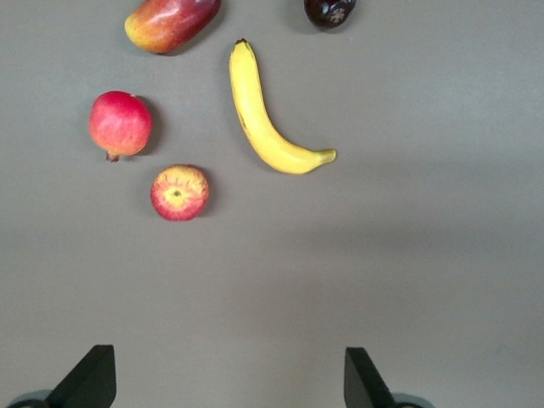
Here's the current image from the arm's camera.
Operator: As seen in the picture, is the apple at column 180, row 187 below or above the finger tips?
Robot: above
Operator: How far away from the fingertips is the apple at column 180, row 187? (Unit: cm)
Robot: 34
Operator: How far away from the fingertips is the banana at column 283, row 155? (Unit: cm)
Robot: 37
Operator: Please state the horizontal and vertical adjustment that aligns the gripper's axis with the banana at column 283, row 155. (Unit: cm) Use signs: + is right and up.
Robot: [5, 11]
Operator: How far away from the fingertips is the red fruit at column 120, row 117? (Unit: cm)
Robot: 38
